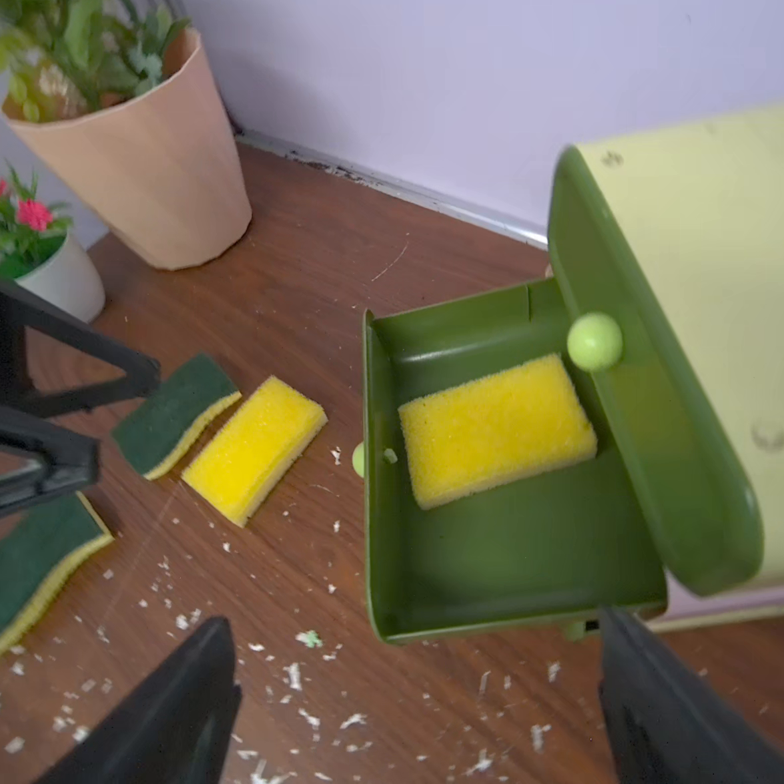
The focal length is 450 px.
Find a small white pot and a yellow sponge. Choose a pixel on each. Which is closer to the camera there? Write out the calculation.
Small white pot: at (63, 281), depth: about 49.8 cm
Yellow sponge: at (498, 429), depth: about 29.8 cm
Compare the depths: 29.8 < 49.8
Closer to the camera: yellow sponge
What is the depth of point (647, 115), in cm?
36.1
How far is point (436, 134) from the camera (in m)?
0.49
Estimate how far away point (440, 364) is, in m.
0.34
